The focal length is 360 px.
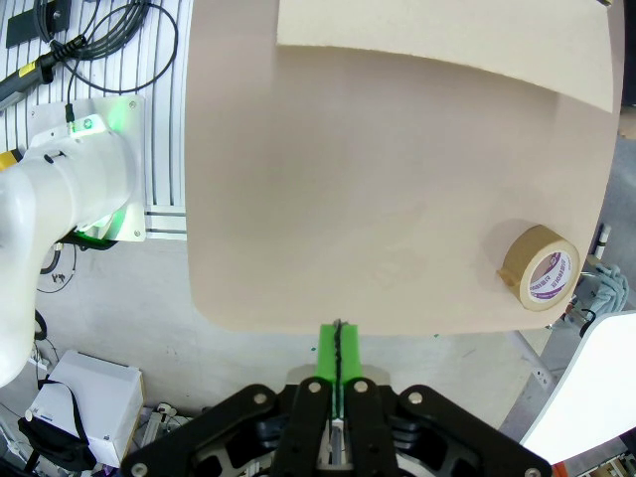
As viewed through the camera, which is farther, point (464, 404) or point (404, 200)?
point (464, 404)

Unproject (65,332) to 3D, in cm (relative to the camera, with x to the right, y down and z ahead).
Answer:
(-134.2, 45.4, 150.7)

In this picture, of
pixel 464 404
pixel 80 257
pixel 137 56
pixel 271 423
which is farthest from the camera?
pixel 464 404

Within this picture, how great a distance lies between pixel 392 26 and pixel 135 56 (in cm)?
41.1

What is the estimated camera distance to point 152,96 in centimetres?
46.6

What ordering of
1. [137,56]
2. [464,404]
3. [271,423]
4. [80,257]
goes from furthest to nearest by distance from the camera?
[464,404] > [80,257] > [137,56] > [271,423]

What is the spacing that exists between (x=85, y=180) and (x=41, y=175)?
3.01 inches

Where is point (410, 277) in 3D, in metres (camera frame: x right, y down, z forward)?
(0.121, 0.040, 0.450)

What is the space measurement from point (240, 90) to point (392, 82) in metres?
0.163

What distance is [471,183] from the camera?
0.403 metres

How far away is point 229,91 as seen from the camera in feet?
1.134

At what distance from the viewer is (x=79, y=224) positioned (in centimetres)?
39.5

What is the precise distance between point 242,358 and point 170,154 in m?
1.305

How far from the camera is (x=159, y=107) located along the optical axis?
0.473 meters

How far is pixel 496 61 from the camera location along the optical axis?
242mm

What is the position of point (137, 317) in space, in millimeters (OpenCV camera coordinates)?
(-844, 331, 1492)

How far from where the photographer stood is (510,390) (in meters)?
1.861

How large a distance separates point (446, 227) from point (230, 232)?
0.265 meters

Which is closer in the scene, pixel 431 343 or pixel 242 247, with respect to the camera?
pixel 242 247

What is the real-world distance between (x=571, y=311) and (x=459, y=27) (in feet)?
4.271

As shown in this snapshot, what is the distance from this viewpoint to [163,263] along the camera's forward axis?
1.396 meters

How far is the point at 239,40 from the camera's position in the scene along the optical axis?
0.324 m

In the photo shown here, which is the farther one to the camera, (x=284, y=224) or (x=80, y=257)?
(x=80, y=257)
